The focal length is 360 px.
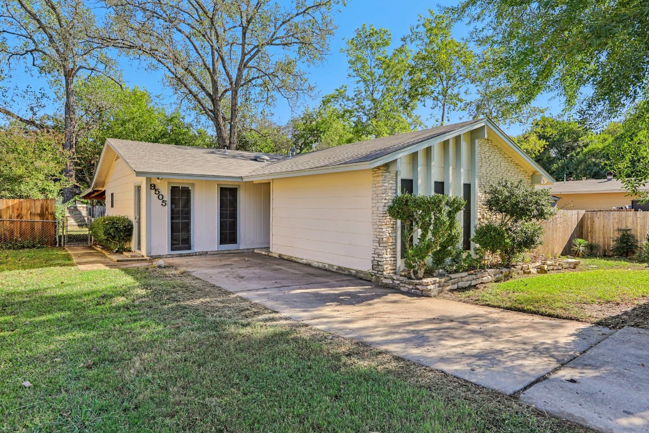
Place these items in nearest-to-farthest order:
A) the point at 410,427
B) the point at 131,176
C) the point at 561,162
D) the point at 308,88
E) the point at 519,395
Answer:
the point at 410,427, the point at 519,395, the point at 131,176, the point at 308,88, the point at 561,162

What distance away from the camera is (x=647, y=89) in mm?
5504

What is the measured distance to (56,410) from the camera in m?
2.82

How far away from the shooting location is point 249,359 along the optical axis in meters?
3.81

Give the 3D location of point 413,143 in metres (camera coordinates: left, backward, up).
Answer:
(-2.00, -8.12, 1.64)

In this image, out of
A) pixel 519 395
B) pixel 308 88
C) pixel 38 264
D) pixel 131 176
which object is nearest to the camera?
pixel 519 395

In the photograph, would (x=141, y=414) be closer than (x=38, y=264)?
Yes

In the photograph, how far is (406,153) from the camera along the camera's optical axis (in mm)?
7906

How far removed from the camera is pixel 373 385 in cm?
331

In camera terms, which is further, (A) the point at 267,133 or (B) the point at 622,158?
(A) the point at 267,133

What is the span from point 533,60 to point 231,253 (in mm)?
9829

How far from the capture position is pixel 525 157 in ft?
35.6

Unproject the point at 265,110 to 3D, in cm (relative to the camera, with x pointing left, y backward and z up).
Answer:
(406, -2473, 726)

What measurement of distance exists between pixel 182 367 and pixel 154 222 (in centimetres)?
825

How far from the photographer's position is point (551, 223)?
1287 centimetres

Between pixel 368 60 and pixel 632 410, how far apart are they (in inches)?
1038

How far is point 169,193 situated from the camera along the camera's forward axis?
1105cm

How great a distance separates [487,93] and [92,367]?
21834mm

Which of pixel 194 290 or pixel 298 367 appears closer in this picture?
pixel 298 367

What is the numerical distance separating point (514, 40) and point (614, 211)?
9.55 meters

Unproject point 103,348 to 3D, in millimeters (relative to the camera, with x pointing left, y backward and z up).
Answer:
(2458, -4023, -1462)

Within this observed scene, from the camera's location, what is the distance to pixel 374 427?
2.68 meters

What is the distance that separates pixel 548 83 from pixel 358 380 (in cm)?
752
